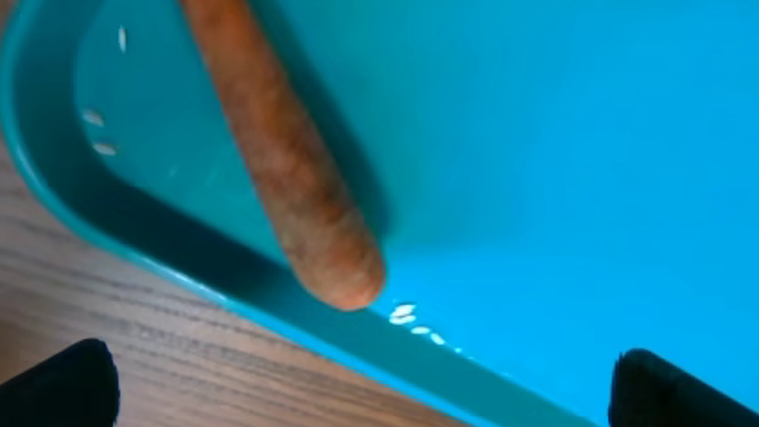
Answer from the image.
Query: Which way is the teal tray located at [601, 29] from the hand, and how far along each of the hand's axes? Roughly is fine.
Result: Right: 3 inches, up: 1 inch and forward: 4 inches.
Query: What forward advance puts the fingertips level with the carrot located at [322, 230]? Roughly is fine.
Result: Around 3 inches.
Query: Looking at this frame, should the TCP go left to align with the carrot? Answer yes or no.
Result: Yes.
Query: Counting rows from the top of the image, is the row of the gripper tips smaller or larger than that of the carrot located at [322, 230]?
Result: The row number is larger for the gripper tips.
